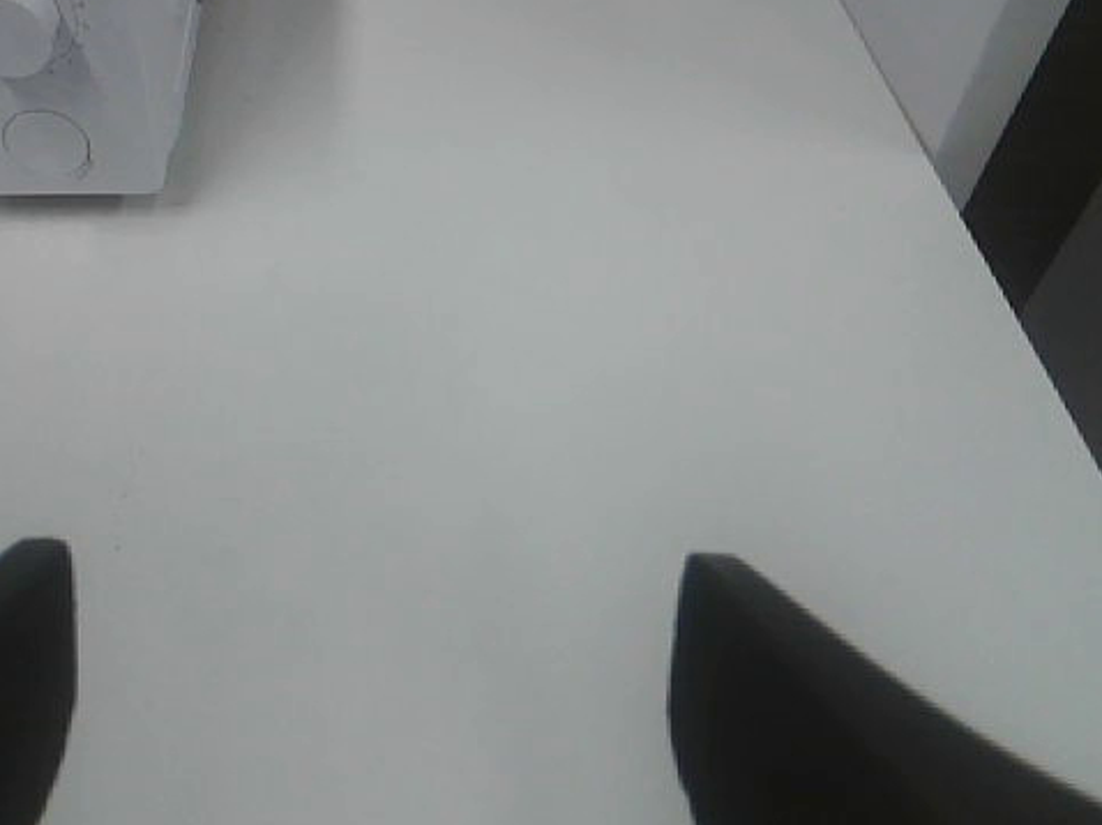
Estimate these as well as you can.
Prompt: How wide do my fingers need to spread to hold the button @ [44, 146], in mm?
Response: About 36 millimetres.

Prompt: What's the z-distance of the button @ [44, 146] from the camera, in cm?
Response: About 49.4 centimetres.

